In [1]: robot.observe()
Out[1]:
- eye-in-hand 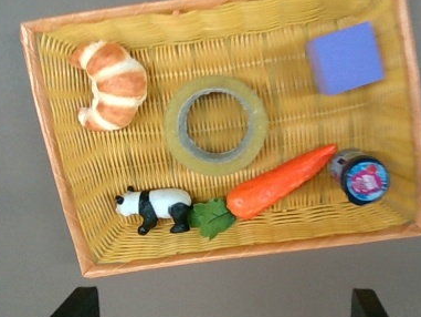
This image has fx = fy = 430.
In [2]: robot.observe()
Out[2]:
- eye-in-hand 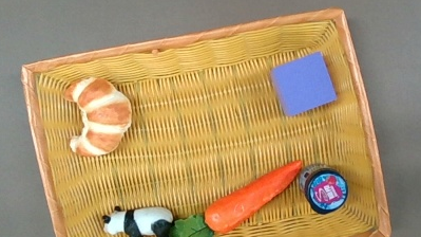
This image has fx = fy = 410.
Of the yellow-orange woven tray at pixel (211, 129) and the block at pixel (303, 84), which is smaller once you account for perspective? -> block
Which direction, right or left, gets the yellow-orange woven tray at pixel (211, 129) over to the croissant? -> left
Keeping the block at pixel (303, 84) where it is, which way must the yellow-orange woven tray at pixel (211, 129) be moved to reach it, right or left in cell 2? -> right
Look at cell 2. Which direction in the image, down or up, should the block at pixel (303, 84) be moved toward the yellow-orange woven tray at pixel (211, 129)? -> down
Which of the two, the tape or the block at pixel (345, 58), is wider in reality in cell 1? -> tape
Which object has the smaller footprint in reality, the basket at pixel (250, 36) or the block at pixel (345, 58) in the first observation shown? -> block
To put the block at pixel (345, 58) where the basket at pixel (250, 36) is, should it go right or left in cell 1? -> left
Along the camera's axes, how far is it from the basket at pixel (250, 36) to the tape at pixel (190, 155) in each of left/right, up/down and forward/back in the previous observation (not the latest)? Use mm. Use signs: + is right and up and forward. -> (-65, -138, -25)
